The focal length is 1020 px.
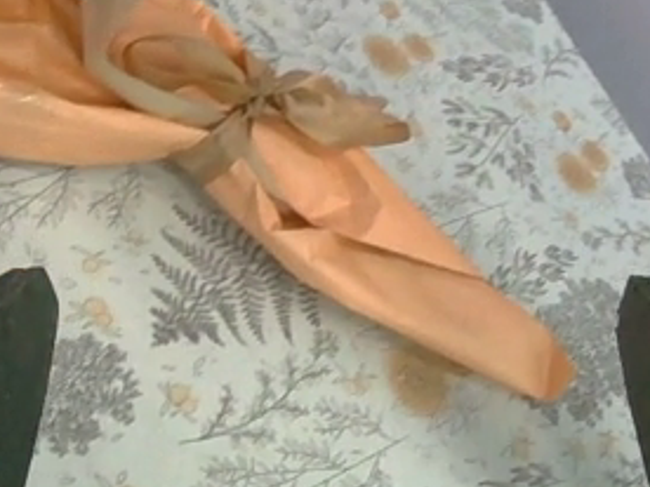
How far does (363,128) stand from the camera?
597 millimetres

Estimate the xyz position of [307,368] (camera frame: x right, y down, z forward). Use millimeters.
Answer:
(-9, 67, 561)

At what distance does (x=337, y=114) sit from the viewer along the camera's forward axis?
58.4cm

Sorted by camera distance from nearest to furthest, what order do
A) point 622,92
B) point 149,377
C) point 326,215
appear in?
point 149,377
point 326,215
point 622,92

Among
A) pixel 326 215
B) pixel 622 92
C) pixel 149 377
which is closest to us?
pixel 149 377

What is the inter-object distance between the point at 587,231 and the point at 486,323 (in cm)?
19.4

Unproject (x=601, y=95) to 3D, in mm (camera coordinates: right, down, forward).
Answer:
(245, -131, 880)

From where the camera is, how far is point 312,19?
0.724m

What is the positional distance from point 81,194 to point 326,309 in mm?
153

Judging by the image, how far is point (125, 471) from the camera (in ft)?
1.563

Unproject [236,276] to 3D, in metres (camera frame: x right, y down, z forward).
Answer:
(-0.048, 0.017, 0.568)

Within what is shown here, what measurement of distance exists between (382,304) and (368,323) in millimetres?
28

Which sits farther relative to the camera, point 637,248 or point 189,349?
point 637,248

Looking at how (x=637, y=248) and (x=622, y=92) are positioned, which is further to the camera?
(x=622, y=92)

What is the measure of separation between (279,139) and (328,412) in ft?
0.502

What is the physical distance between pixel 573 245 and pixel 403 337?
0.648 ft

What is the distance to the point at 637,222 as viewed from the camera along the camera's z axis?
805mm

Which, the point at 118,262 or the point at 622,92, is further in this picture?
the point at 622,92

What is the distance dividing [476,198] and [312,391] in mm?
226

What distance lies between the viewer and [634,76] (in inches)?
37.14

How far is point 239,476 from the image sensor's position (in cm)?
50.6

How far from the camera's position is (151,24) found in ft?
1.776

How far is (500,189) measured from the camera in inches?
28.87
